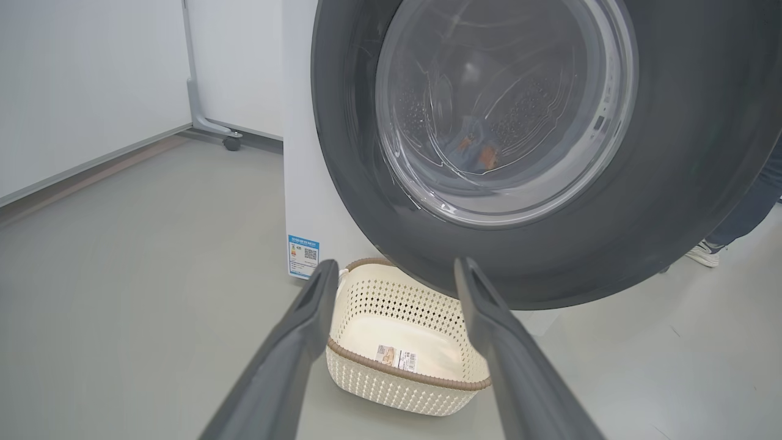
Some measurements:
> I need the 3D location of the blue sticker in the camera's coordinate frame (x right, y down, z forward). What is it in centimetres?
(-16.7, 6.6, 56.8)
